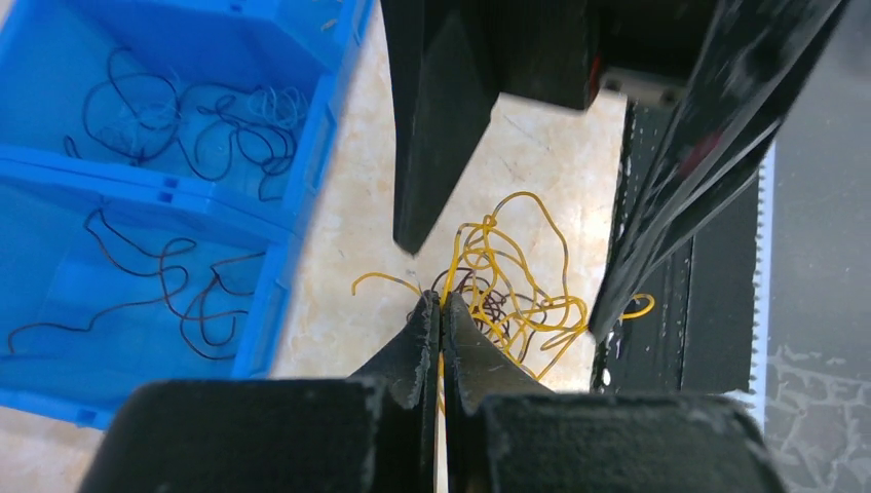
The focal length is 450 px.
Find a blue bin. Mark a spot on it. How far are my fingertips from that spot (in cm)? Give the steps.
Where the fingertips would meet: at (442, 304), depth ~ 14.9 cm
Blue bin: at (113, 243), depth ~ 40.1 cm
Ahead = object depth - fingertip depth = 40.1 - 14.9 = 25.2 cm
Right of the fingertips ~ -30.0 cm
Down from the fingertips ~ -2.2 cm
Total distance = sqrt(ahead**2 + right**2 + down**2) = sqrt(25.2**2 + (-30.0)**2 + (-2.2)**2) = 39.2 cm
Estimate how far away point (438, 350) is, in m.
0.096
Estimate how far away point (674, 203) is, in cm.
10.9
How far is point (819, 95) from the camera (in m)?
0.411
